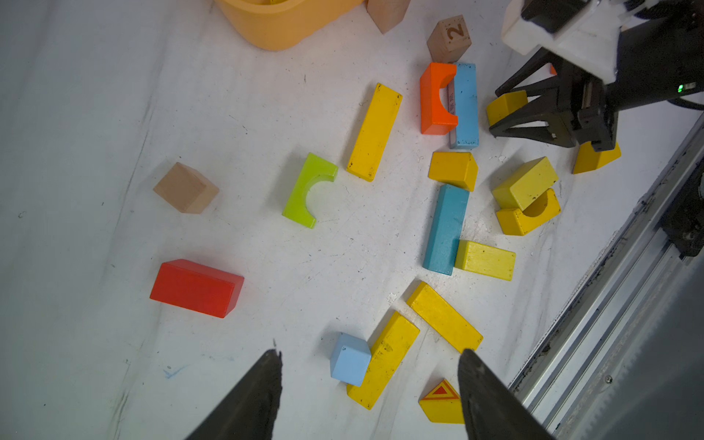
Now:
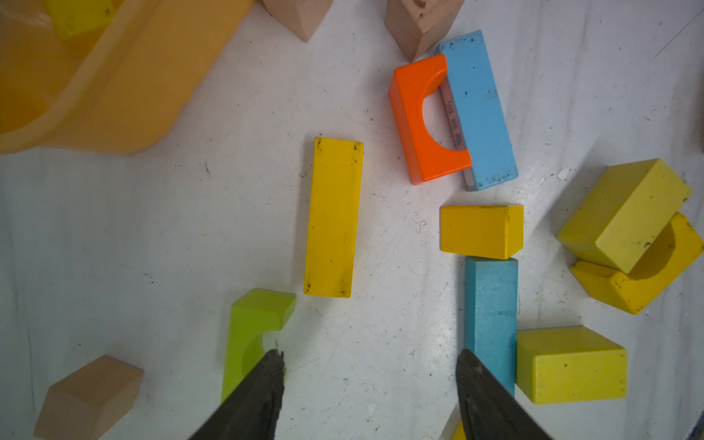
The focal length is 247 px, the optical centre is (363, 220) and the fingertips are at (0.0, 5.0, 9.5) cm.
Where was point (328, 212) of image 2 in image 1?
[374, 125]
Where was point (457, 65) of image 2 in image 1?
[460, 76]
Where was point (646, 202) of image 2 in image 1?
[536, 176]
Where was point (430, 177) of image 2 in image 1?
[435, 124]
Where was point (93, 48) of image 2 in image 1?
out of view
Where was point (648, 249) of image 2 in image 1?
[534, 201]
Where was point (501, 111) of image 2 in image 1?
[477, 108]
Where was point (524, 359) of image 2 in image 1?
[462, 244]
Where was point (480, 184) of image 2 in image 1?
[458, 142]
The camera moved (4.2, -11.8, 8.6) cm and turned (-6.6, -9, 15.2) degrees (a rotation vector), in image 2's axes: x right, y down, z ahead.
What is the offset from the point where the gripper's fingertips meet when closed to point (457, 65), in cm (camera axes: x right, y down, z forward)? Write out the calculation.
Match in image 1: (460, 76)
Lens distortion: small, but non-square pixels can throw off triangulation
Depth: about 14.6 cm
Right of the camera: about 5.5 cm
Down from the camera: about -8.6 cm
From the fingertips = (right, down, depth) - fingertips = (5.5, -8.6, 14.6) - (0.0, 5.0, 9.5) = (5.5, -13.6, 5.1) cm
Between the fingers? no
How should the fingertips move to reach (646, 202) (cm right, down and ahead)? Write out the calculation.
Match in image 1: (536, 176)
Lens distortion: small
Corrected for the turn = (536, 176) rotated by (6.6, 9, -15.2) degrees = (584, 80)
Disparity in y = 80 - 202 = -122 px
Pixels from centre = 80 - 220 = -140 px
Depth = (focal length * move down - pixels from centre * move ahead) / disparity = (247 * (-11.8) - (-140) * 8.6) / (-122) = (-2914.6 - (-1204)) / (-122) = -1710.6 / (-122) = 14.0 cm
Right of the camera = (x - centre x) * depth / focal length = (646 - 363) * 14.0 / 247 = 16.0 cm
Down from the camera = (y - centre y) * depth / focal length = (202 - 220) * 14.0 / 247 = -1.0 cm
From the fingertips = (right, down, depth) - fingertips = (16.0, -1.0, 14.0) - (0.0, 5.0, 9.5) = (16.0, -6.0, 4.5) cm
Between the fingers? no
